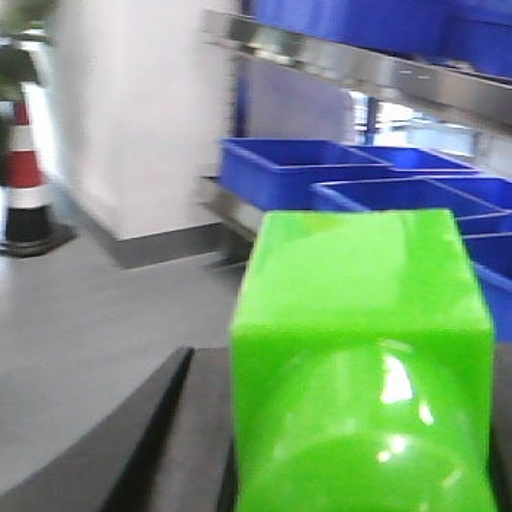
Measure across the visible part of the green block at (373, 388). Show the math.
Actual span ≈ 3.1 cm
Edges: (233, 390), (491, 388)
Span in the image = √((491 - 233)² + (390 - 388)²) = 258 px
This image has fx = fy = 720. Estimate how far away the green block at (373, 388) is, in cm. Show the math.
Distance = focal length × actual span / span in the image = 720 × 3.1 / 258 = 8.7 cm
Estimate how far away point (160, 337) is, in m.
2.26
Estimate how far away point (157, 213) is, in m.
2.56
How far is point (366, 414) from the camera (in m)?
0.08
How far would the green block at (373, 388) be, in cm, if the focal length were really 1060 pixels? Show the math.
Distance = focal length × actual span / span in the image = 1060 × 3.1 / 258 = 12.7 cm
